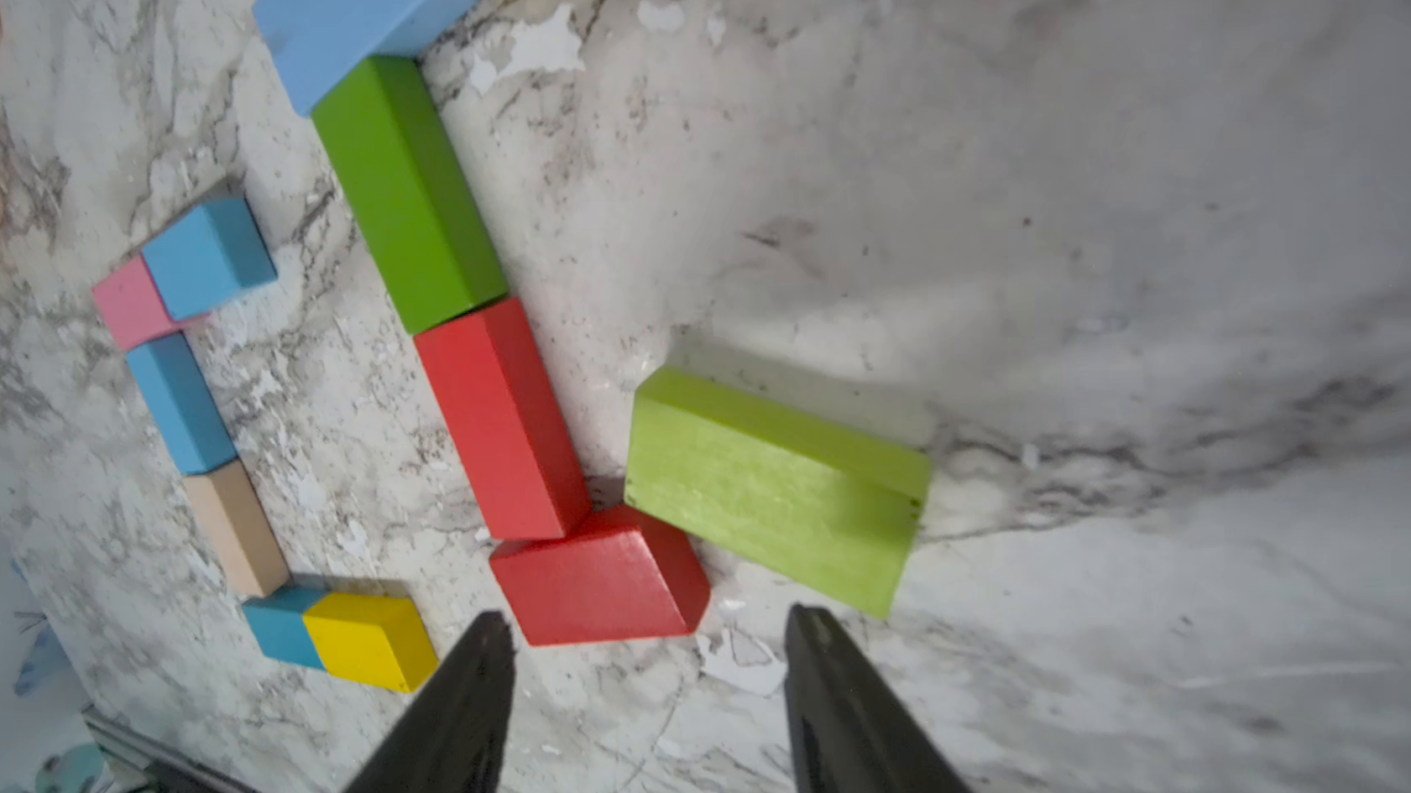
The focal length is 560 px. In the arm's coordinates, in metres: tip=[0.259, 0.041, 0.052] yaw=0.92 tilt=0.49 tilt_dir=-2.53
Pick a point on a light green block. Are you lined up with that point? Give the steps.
Light green block: pixel (772, 488)
Going straight down, the gripper lands at: (709, 526)
Offset right in the picture ≈ 0.013 m
Offset up in the picture ≈ 0.013 m
Picture right, in the arm's axes = (cos(yaw), sin(yaw)) = (cos(0.92), sin(0.92)) = (0.606, 0.796)
Picture up, in the arm's axes = (-sin(yaw), cos(yaw)) = (-0.796, 0.606)
Move = offset right × picture right + offset up × picture up = 0.013 × (0.606, 0.796) + 0.013 × (-0.796, 0.606) = (-0.002, 0.018) m
Goal = tip + move = (0.259, 0.041) + (-0.002, 0.018) = (0.257, 0.059) m
Length of the move = √((-0.002)² + 0.018²) = 0.018 m
Lined up (within 0.02 m)? 0.018 < 0.02, so yes
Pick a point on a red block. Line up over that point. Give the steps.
Red block: pixel (504, 420)
Going straight down, the gripper lands at: (709, 526)
Offset right in the picture ≈ -0.058 m
Offset up in the picture ≈ 0.010 m
Picture right, in the arm's axes = (cos(yaw), sin(yaw)) = (cos(0.92), sin(0.92)) = (0.606, 0.796)
Picture up, in the arm's axes = (-sin(yaw), cos(yaw)) = (-0.796, 0.606)
Move = offset right × picture right + offset up × picture up = -0.058 × (0.606, 0.796) + 0.010 × (-0.796, 0.606) = (-0.043, -0.040) m
Goal = tip + move = (0.259, 0.041) + (-0.043, -0.040) = (0.216, 0.001) m
Length of the move = √((-0.043)² + (-0.040)²) = 0.059 m
Lined up before the move (within 0.02 m)? 0.059 ≥ 0.02, so no
